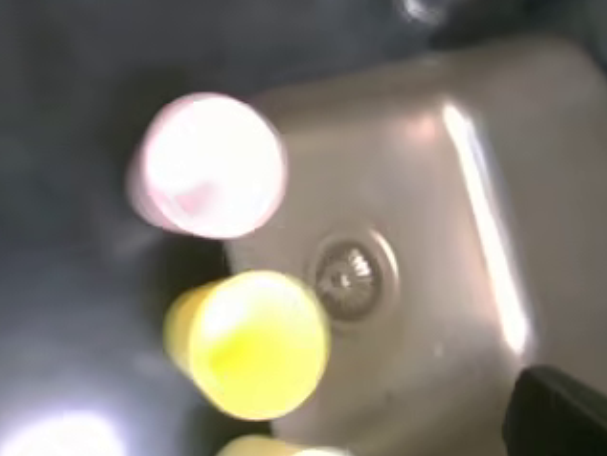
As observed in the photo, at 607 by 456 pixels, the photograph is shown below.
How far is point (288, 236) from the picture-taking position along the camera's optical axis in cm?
44.7

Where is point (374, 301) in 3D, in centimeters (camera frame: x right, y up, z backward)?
(4.9, -5.4, -48.1)

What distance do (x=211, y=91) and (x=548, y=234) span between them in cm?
32.6

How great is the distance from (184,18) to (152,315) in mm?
204

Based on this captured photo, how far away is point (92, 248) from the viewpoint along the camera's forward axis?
1.227 ft

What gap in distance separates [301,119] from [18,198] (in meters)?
0.212

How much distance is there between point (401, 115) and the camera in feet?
1.686

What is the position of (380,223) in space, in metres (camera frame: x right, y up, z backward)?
(0.055, 0.004, -0.492)

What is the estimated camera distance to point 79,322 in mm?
366

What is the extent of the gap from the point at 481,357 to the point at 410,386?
0.072 meters

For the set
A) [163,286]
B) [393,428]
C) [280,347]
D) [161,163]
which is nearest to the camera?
[161,163]

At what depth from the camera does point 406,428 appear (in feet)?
1.579

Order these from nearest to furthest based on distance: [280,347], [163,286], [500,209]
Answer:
[280,347] < [163,286] < [500,209]

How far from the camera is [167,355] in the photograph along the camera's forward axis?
0.392 m

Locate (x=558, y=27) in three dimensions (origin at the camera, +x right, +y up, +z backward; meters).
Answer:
(0.230, 0.186, -0.623)

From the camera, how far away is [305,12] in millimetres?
471

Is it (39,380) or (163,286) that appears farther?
(163,286)

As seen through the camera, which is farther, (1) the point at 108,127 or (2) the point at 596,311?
(2) the point at 596,311

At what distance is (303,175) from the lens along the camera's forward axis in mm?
459

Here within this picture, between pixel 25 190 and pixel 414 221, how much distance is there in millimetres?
296

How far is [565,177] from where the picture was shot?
60.1 centimetres

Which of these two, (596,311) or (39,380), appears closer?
(39,380)

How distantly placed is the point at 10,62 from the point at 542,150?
1.486ft
